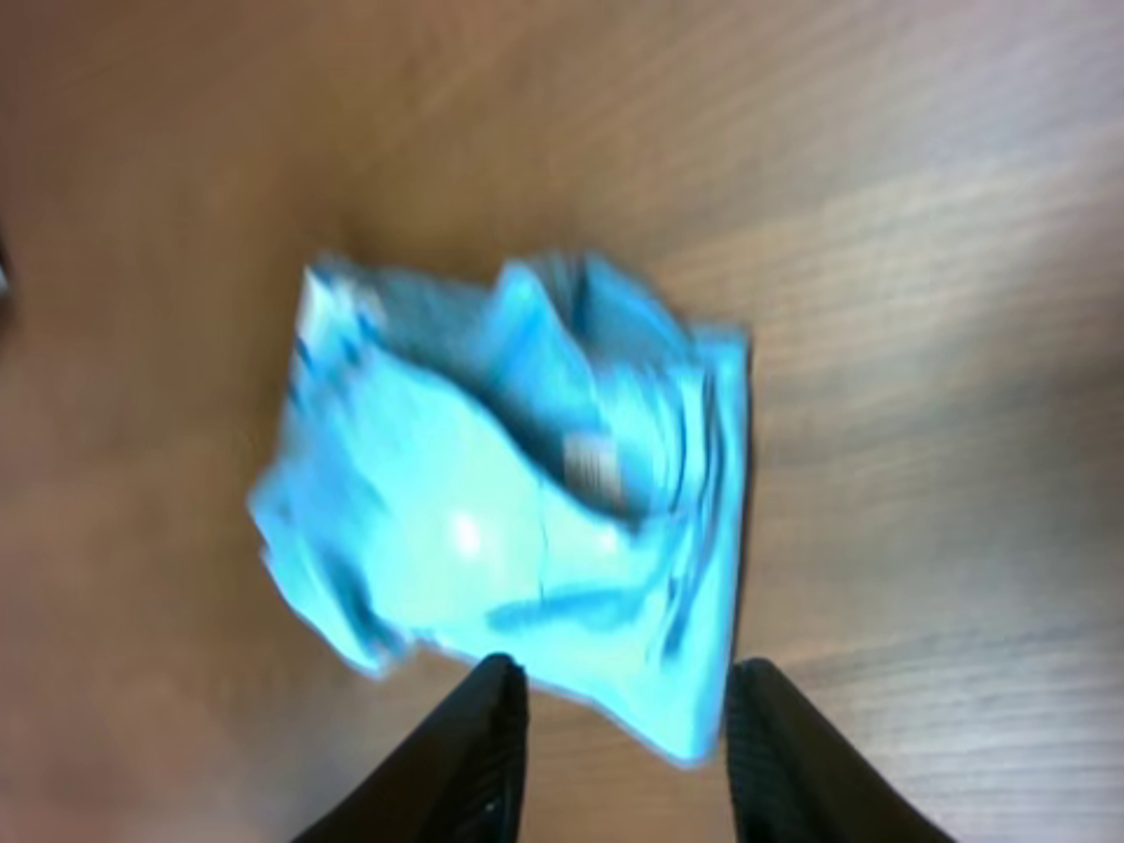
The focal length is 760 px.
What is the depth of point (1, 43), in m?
0.471
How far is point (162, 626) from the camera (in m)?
0.542
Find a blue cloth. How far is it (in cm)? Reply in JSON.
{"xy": [497, 499], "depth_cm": 30.0}
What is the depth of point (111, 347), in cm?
49.1
